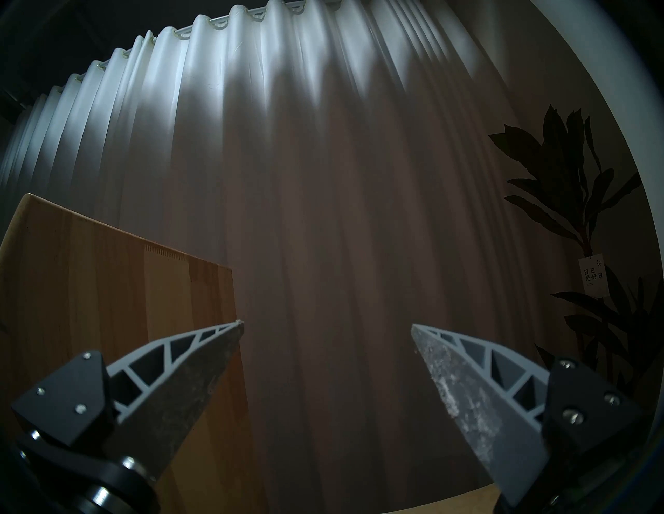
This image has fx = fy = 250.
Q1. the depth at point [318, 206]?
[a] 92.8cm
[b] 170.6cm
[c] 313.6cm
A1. [a] 92.8cm

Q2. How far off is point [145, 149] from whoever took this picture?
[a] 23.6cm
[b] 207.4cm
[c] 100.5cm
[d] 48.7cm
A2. [c] 100.5cm

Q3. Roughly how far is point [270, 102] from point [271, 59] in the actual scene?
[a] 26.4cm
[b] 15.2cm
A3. [a] 26.4cm

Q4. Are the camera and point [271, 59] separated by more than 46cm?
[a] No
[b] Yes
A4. [b] Yes

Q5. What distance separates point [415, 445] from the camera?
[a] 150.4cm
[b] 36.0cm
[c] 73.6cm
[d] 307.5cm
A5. [c] 73.6cm

